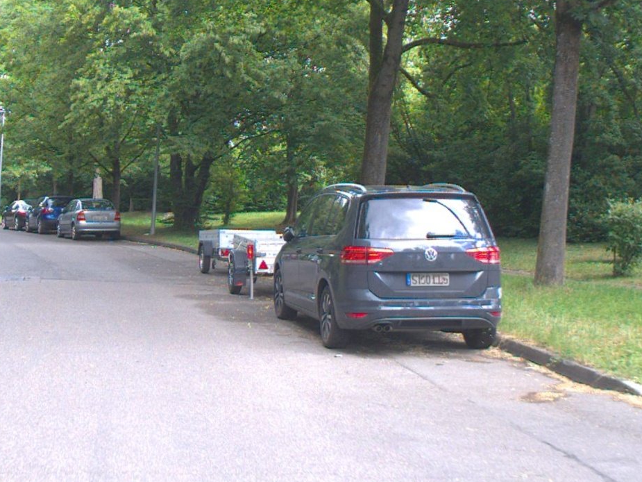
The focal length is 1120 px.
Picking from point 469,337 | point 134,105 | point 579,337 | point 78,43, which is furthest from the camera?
point 78,43

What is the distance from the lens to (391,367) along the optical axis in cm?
1043

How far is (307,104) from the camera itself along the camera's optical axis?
3706 cm

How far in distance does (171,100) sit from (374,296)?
2532 centimetres

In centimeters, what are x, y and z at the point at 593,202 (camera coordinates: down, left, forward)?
(-110, -802, 3431)

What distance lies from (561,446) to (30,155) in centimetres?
4994

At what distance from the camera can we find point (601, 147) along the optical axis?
3563 cm

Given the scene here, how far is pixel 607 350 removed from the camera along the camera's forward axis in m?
10.5

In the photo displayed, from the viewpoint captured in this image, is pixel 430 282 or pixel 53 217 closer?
pixel 430 282

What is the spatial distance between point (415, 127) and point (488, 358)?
30453mm

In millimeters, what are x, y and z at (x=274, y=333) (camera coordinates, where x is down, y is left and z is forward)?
(983, 529, 12594)

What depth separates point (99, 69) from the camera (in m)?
35.3

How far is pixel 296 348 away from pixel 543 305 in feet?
12.0

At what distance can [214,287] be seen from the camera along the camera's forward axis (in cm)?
1888

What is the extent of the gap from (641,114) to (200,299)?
900 inches

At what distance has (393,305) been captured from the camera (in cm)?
1100

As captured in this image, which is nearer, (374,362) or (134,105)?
(374,362)

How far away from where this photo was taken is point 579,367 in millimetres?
10257

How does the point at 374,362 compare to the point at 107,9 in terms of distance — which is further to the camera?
the point at 107,9

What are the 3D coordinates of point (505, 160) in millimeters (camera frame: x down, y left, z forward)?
(-2505, -5981, 37344)

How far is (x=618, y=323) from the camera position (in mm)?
12308

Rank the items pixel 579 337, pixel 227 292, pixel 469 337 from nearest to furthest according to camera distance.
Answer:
pixel 579 337 < pixel 469 337 < pixel 227 292

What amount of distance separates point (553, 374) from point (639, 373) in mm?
969
